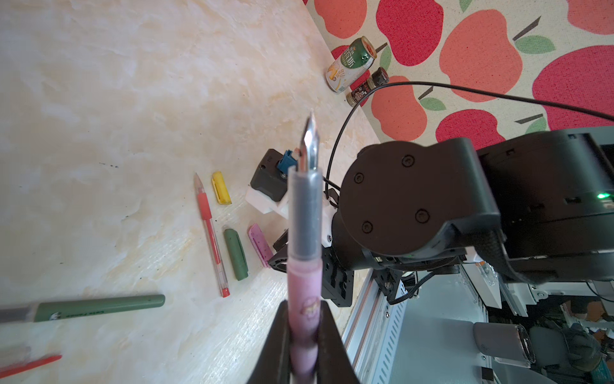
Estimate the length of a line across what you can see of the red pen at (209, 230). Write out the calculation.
Physical span ~ 13.8 cm
Edge pixels: (196, 174), (226, 296)
Apparent span = sqrt((226 - 196)**2 + (296 - 174)**2) = 126 px
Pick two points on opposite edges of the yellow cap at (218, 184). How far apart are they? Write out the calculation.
Physical span ~ 4.1 cm
Edge pixels: (214, 172), (225, 204)
Apparent span = sqrt((225 - 214)**2 + (204 - 172)**2) = 34 px
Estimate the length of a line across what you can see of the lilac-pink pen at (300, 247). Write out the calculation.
Physical span ~ 1.0 cm
Edge pixels: (288, 247), (321, 247)
Apparent span = 321 - 288 = 33 px
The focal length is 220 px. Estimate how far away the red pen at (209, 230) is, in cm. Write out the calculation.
Distance from the camera = focal length * physical span / apparent span = 220 * 13.8 / 126 = 24.1 cm
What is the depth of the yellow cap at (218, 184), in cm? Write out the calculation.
Distance from the camera = focal length * physical span / apparent span = 220 * 4.1 / 34 = 26.5 cm
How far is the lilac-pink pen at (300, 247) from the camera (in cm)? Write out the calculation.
Distance from the camera = focal length * physical span / apparent span = 220 * 1.0 / 33 = 6.7 cm
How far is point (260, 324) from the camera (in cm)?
25.9
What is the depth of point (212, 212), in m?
0.26
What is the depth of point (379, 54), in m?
0.61
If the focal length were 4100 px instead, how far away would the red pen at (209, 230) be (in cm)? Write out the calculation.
Distance from the camera = focal length * physical span / apparent span = 4100 * 13.8 / 126 = 449.0 cm
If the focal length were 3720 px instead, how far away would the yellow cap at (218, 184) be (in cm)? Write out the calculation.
Distance from the camera = focal length * physical span / apparent span = 3720 * 4.1 / 34 = 448.6 cm
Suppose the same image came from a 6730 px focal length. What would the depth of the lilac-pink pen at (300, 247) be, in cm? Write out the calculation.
Distance from the camera = focal length * physical span / apparent span = 6730 * 1.0 / 33 = 203.9 cm
